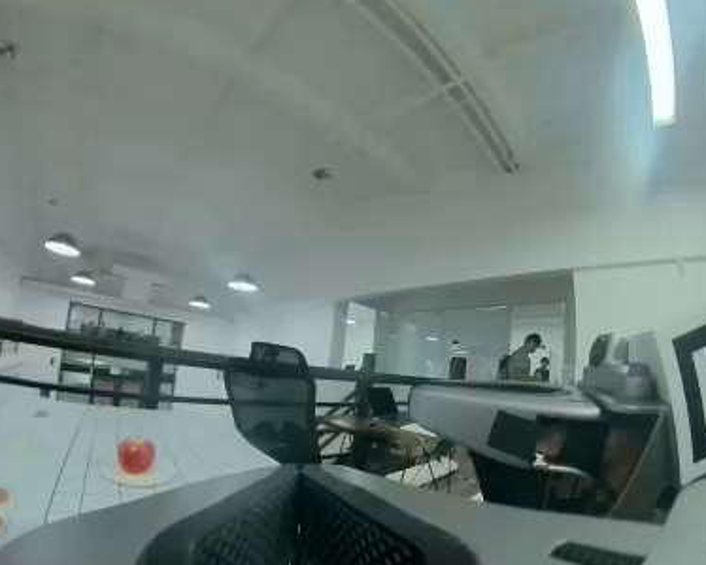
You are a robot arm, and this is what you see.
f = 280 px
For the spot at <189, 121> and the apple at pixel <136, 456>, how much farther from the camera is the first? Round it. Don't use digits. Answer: Seven feet
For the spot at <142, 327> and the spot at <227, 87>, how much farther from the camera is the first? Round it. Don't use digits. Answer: Eight feet
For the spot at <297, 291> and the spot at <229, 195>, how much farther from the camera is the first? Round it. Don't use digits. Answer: Three feet
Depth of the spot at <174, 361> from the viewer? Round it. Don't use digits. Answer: Three feet
